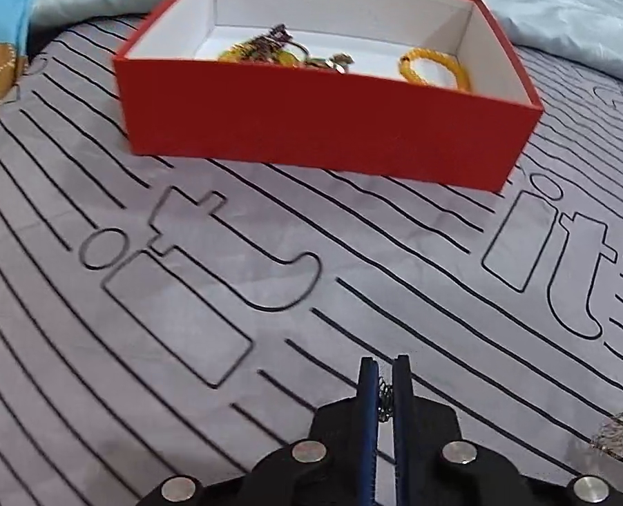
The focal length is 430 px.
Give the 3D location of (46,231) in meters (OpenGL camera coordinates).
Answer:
(-0.146, 0.012, -0.199)

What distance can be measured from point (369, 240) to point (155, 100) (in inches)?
5.27

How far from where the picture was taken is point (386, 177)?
0.779ft

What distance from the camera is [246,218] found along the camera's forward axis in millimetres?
214

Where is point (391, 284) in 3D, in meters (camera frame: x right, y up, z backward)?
(0.038, -0.015, -0.198)

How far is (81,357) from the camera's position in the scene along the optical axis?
0.541ft

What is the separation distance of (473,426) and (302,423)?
72 mm

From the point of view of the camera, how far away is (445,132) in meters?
0.206

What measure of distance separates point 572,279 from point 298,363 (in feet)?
0.521

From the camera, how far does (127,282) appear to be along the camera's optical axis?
0.188 meters

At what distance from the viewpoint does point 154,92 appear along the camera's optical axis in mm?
197

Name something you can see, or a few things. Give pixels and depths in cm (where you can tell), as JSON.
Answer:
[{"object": "box", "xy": [315, 134], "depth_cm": 21.6}, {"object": "chain", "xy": [385, 400]}]

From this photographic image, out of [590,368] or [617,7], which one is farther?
[617,7]

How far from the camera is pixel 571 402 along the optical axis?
16.6 centimetres

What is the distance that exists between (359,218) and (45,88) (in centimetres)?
27.4

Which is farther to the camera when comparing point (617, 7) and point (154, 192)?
point (617, 7)

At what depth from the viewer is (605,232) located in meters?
0.229

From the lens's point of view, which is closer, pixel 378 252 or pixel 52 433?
pixel 52 433
